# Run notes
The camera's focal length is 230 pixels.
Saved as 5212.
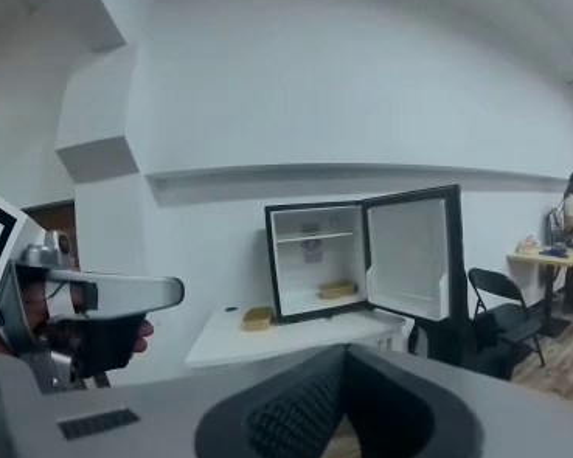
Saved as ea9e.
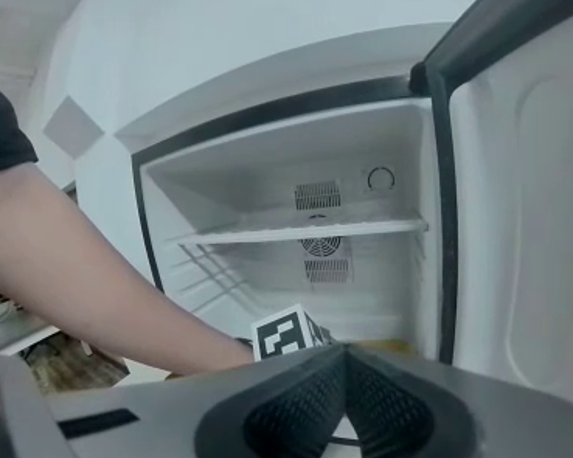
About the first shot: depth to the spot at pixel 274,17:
1.2m
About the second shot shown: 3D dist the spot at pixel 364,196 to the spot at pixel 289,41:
0.4m
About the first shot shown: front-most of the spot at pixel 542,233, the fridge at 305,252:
The fridge at 305,252
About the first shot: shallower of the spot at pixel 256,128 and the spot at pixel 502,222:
The spot at pixel 256,128
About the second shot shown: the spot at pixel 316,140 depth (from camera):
0.3m
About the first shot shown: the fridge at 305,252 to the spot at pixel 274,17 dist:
1.4m
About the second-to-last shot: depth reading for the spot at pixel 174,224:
1.3m
